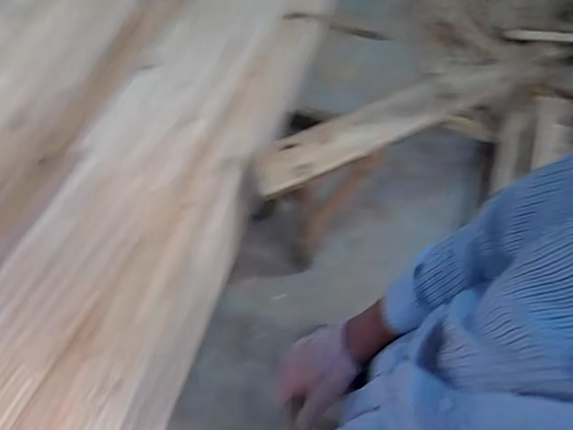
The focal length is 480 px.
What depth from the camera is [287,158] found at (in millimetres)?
1362

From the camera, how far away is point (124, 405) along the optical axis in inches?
44.73

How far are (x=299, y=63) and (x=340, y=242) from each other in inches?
25.03

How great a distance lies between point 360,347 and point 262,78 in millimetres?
1139

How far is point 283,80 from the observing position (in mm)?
1664

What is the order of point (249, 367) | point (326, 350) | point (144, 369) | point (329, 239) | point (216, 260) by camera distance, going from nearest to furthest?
point (326, 350), point (144, 369), point (216, 260), point (249, 367), point (329, 239)

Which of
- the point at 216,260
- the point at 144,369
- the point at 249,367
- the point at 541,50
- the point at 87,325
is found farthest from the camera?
the point at 541,50

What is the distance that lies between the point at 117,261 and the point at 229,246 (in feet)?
1.07

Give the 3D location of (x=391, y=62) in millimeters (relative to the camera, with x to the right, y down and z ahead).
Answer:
(406, -589, 1845)

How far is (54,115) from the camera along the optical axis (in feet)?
4.36

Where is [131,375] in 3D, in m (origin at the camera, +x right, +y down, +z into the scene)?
(-0.377, 0.391, 1.160)

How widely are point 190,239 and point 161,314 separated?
205 millimetres

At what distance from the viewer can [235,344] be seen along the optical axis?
1491 millimetres

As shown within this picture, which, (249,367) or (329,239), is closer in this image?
(249,367)

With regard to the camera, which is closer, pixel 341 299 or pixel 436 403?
pixel 436 403

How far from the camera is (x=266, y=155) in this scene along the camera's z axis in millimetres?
1351

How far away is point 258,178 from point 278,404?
0.69m

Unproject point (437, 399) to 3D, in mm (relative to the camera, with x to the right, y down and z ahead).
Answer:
(119, 145, 375)

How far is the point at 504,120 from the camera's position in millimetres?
1615

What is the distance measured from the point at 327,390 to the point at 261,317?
3.067 feet

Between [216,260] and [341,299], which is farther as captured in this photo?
[341,299]

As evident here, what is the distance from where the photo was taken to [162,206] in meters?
1.16

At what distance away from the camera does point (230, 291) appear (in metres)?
1.56
